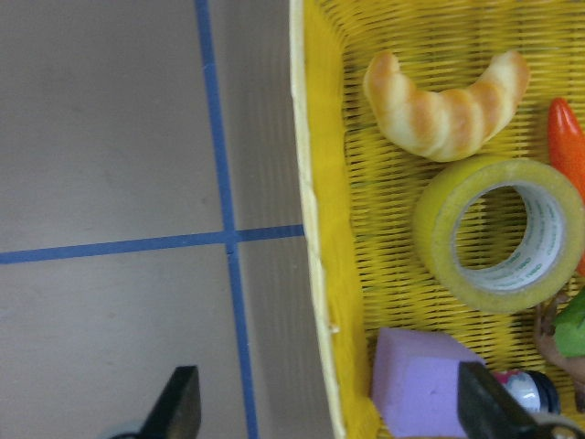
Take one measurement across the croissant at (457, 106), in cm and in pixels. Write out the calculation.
True size ≈ 10.2 cm
Endpoints: (371, 108), (517, 105)
Size in the image = √((517 - 371)² + (108 - 105)²) = 146 px
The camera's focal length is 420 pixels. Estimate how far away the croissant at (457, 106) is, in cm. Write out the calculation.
Depth = focal length × true size / size in the image = 420 × 10.2 / 146 = 29.3 cm
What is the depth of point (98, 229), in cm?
35.2
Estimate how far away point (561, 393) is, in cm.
35.9
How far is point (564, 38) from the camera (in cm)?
31.9
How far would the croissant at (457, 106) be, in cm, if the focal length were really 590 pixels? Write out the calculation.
Depth = focal length × true size / size in the image = 590 × 10.2 / 146 = 41.2 cm
